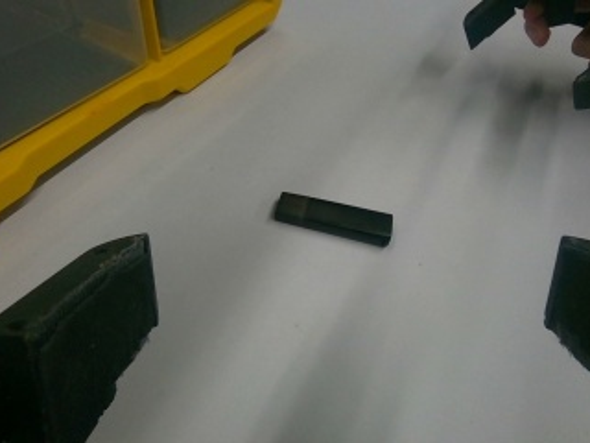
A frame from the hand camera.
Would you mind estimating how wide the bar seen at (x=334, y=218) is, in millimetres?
16 millimetres
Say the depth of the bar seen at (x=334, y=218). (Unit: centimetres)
It's about 20.6 centimetres away.
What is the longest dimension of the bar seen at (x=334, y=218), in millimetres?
Roughly 62 millimetres at its longest.
